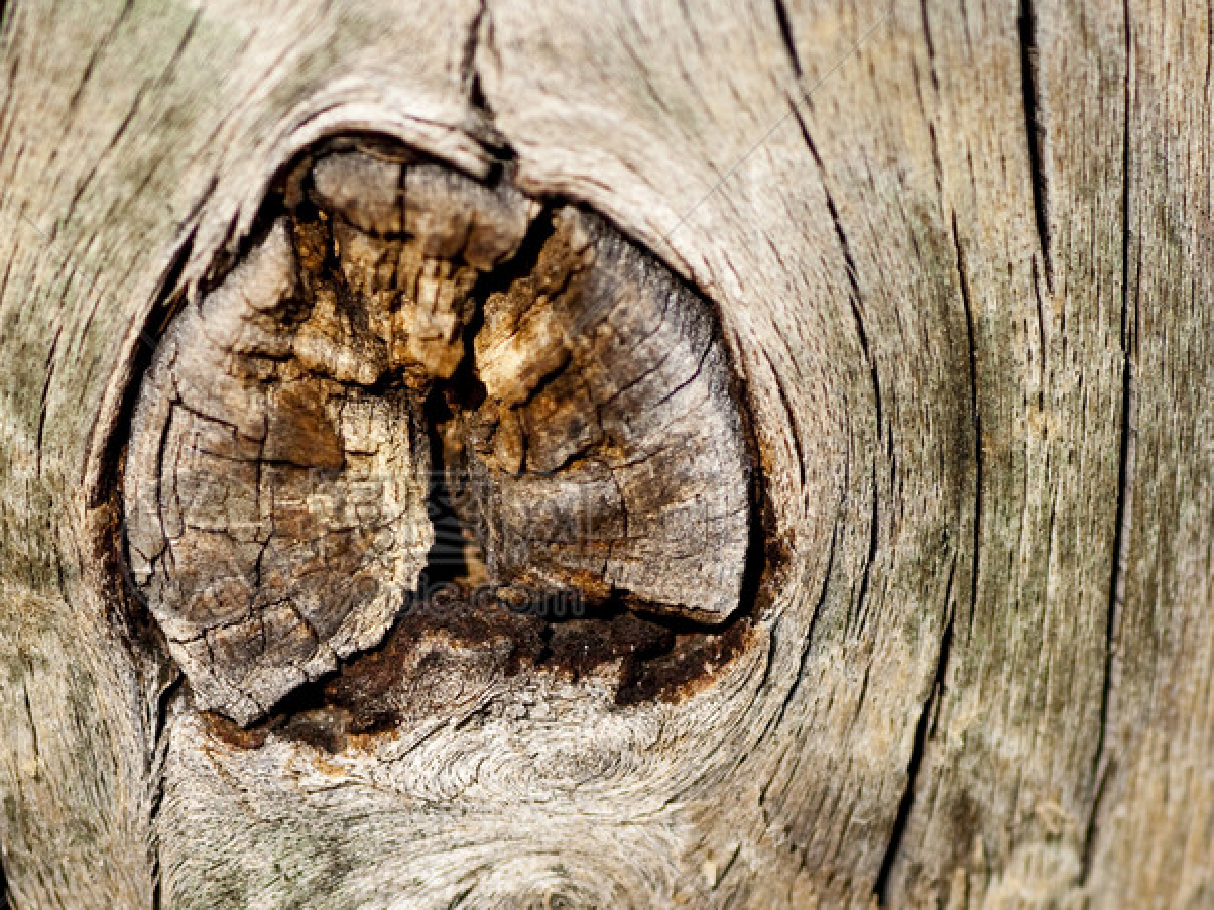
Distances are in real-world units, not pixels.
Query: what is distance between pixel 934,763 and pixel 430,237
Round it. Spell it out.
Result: Four centimetres.
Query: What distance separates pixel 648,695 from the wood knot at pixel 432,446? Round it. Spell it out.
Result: Two centimetres.
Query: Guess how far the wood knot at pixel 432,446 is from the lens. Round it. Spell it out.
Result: Thirteen centimetres.
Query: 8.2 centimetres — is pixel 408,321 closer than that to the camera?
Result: No.
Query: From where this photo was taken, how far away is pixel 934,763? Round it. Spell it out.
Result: Thirteen centimetres.
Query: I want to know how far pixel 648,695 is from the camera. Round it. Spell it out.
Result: Thirteen centimetres.
